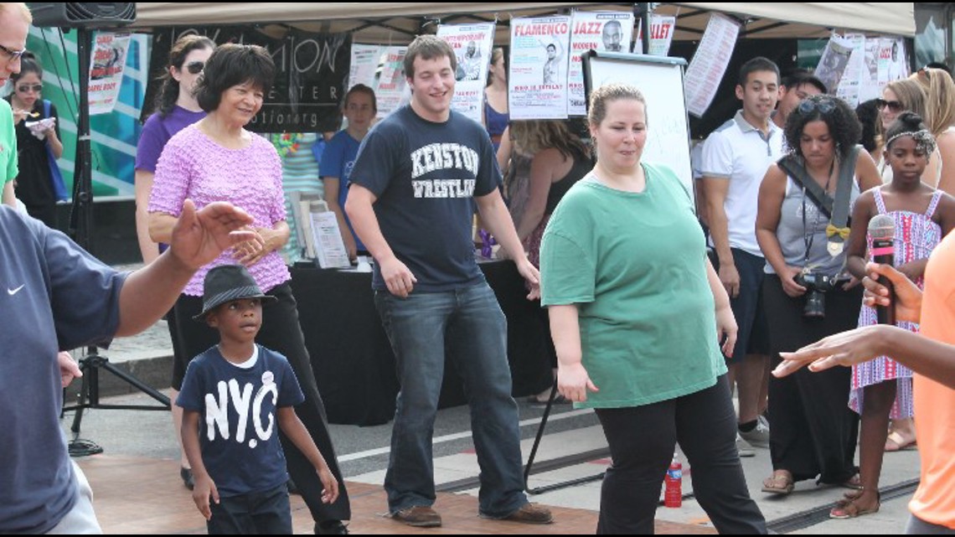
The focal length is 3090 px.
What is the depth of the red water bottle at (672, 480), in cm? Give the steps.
Endpoints: (676, 453), (672, 507)
True span ≈ 24.4 cm
Span in the image = √((676 − 672)² + (507 − 453)²) = 54 px
Distance = focal length × true span / span in the image = 3090 × 24.4 / 54 = 1396.2 cm
